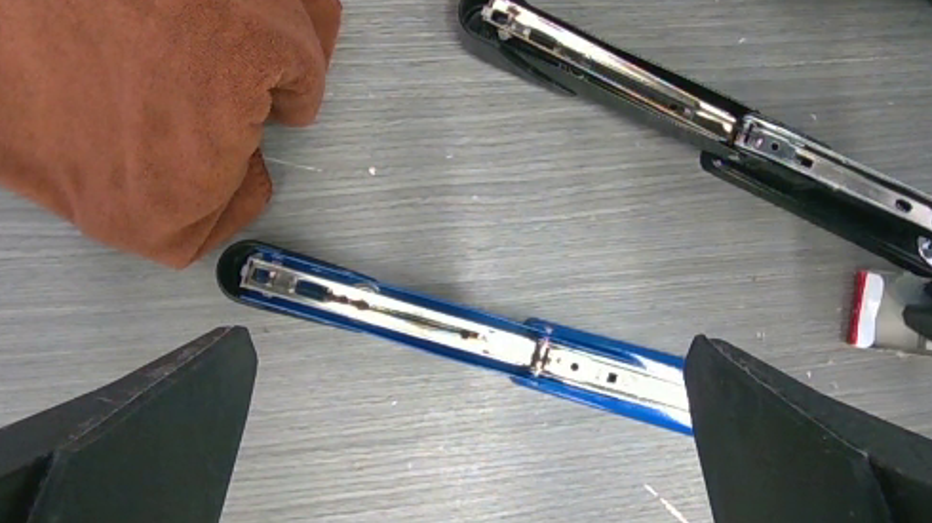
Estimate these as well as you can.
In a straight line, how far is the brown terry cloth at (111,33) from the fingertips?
7.5 in
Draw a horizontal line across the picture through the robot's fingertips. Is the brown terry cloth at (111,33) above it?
yes
